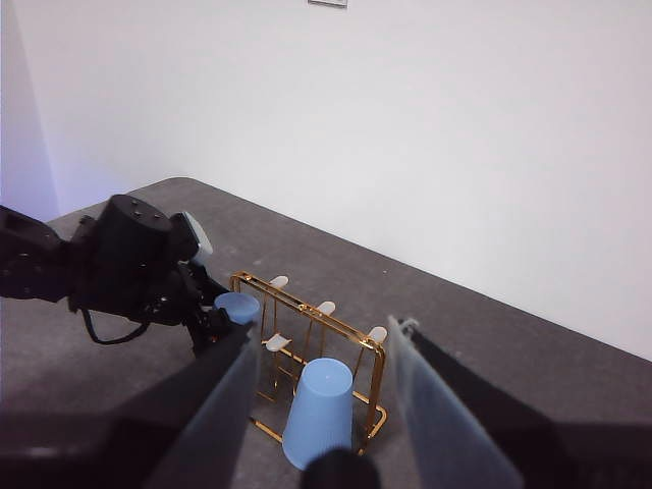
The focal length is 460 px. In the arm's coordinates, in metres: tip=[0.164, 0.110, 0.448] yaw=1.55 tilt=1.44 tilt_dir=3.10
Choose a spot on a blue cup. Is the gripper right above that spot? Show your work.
Blue cup: at (320, 420)
Going straight down, the gripper lands: below the image
Error right in the image: about 0.030 m
Error up in the image: about 0.228 m
Image right, in the arm's axes = (cos(yaw), sin(yaw)) = (cos(1.55), sin(1.55)) = (0.021, 1.000)
Image up, in the arm's axes = (-sin(yaw), cos(yaw)) = (-1.000, 0.021)
Move = error right * image right + error up * image up = 0.030 * (0.021, 1.000) + 0.228 * (-1.000, 0.021) = (-0.227, 0.035) m
Goal = tip + move = (0.164, 0.110) + (-0.227, 0.035) = (-0.063, 0.145) m
Length of the move = sqrt((-0.227)^2 + 0.035^2) = 0.230 m
Lined up (within 0.02 m)? 0.230 >= 0.02, so no
